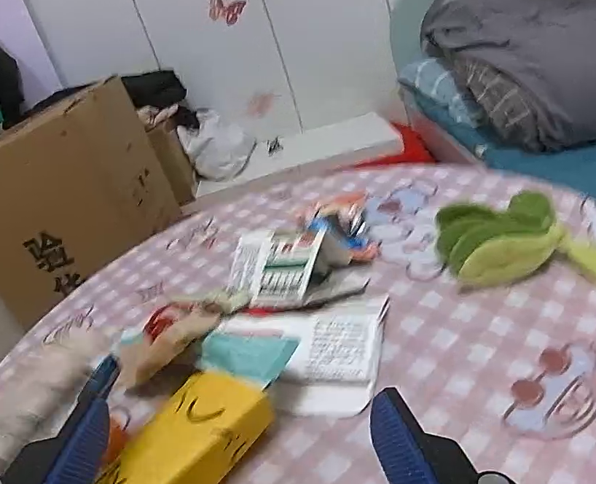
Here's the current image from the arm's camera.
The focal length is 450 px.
I'm checking: the surface at (140, 146) further than 300 cm from the camera?
[a] Yes
[b] No
=> [b]
What's the depth to the yellow box at pixel (186, 465)?
[a] 16.8 cm
[b] 8.4 cm
=> [a]
Distance from camera to the surface at (253, 170): does it exceed 70 cm?
[a] No
[b] Yes
=> [b]
Estimate the distance between the camera and the surface at (418, 229).
[a] 55.8 cm
[b] 33.7 cm
=> [b]
Based on this photo, what's the distance between the surface at (559, 165) and the yellow box at pixel (186, 465)?
[a] 98.6 cm
[b] 181.5 cm
=> [a]
Does the surface at (559, 165) or the surface at (441, 466) sit farther from the camera?
[a] the surface at (559, 165)
[b] the surface at (441, 466)
=> [a]
what is distance of the surface at (251, 229) to the camera
[a] 40.5 cm
[b] 59.0 cm
=> [a]
